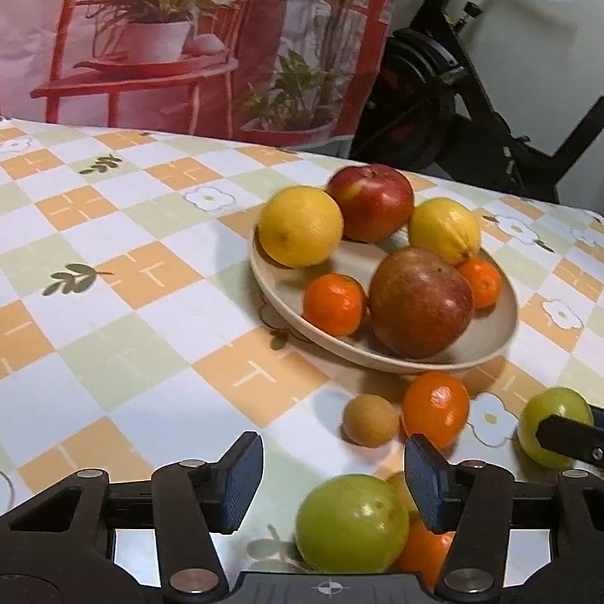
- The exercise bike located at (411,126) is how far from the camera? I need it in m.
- 1.311 metres
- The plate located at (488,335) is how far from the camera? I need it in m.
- 0.310 metres
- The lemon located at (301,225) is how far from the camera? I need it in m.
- 0.291 metres
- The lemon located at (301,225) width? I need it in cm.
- 5.6 centimetres
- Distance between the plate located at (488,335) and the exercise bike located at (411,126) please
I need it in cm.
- 119.1 centimetres
